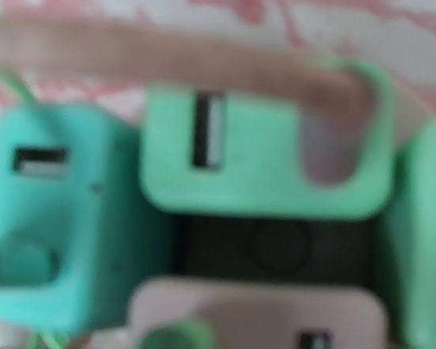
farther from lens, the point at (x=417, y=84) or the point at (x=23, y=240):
the point at (x=417, y=84)
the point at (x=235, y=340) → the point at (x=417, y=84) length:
11 centimetres
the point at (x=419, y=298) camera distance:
8 centimetres
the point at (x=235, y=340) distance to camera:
8 centimetres
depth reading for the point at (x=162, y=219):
11 centimetres
